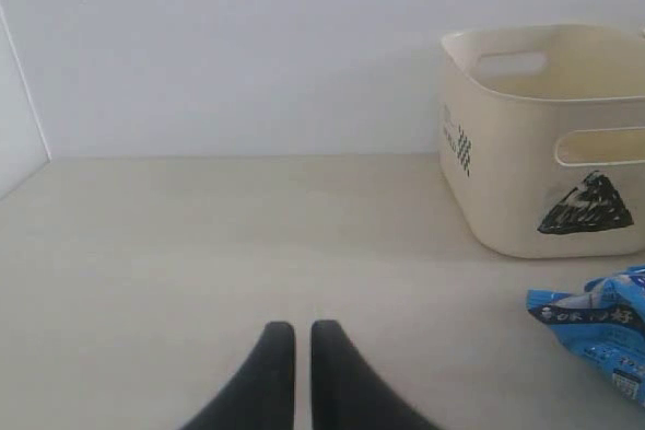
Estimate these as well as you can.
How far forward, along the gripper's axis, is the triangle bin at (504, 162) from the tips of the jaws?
30.0 cm
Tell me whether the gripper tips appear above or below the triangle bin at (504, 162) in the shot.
below
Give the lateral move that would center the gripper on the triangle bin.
15.0 cm right
